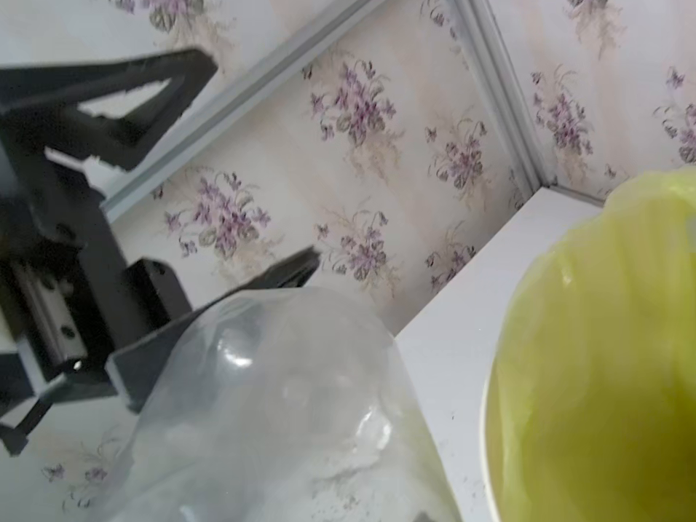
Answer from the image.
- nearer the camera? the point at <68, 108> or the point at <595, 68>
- the point at <68, 108>
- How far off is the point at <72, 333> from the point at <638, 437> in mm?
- roughly 343 millimetres
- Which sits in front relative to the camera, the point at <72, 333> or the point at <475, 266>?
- the point at <72, 333>
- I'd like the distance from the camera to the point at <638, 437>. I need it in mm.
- roughly 318 millimetres
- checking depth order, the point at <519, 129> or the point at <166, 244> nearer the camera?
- the point at <166, 244>
